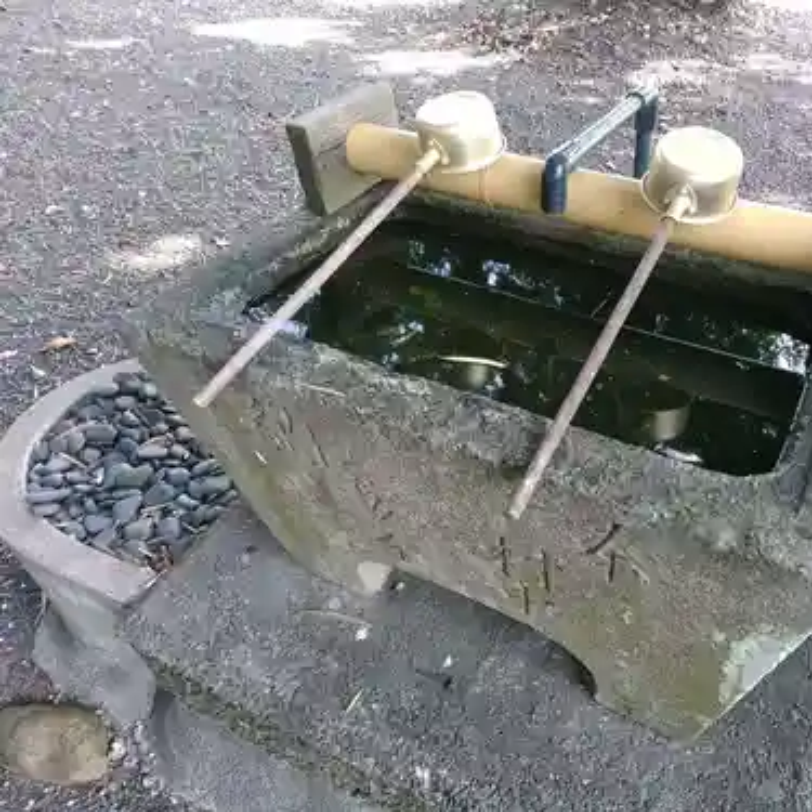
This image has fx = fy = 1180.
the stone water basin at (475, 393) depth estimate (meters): 1.256
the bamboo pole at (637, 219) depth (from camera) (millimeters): 1196
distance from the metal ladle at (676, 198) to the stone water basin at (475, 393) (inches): 12.0
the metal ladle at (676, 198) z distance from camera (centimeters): 111.1
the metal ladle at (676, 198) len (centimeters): 41.0
